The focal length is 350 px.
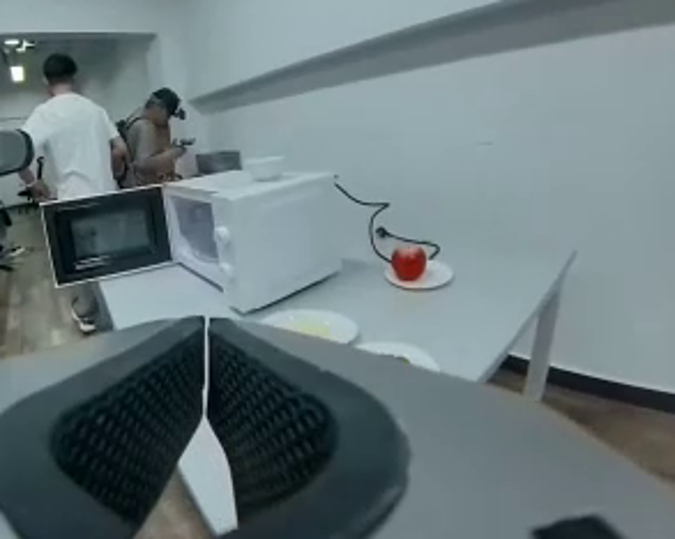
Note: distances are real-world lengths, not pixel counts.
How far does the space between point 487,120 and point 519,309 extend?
0.966 meters

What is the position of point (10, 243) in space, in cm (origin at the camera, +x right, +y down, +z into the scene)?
(-403.5, -2.7, 320.9)

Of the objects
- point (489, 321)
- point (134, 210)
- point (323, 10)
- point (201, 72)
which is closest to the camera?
point (489, 321)

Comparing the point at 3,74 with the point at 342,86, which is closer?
the point at 342,86

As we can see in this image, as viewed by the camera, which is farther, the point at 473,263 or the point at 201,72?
the point at 201,72

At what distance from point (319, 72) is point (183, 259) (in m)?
1.417

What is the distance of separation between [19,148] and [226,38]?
244.8cm

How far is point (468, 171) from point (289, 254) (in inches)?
41.85

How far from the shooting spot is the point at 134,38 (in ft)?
7.308

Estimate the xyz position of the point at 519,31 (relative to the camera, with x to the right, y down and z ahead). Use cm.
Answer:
(75.4, -80.8, 112.8)

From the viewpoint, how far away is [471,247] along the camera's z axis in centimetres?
102.3

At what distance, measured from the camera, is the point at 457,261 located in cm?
95.5

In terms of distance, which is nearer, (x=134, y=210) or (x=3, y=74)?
(x=134, y=210)

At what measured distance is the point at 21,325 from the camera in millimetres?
1851

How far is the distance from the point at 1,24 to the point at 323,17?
2.441 m

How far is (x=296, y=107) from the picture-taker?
2006 mm

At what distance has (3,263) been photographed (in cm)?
280.3

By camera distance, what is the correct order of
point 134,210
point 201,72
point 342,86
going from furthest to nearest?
1. point 201,72
2. point 342,86
3. point 134,210

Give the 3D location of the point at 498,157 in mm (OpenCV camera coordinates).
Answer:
(674, -408, 1407)

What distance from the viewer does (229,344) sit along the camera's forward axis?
104 millimetres

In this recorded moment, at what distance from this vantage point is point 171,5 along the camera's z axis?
7.297ft

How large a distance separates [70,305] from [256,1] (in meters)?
2.607

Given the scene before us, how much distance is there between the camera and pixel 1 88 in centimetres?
299.0
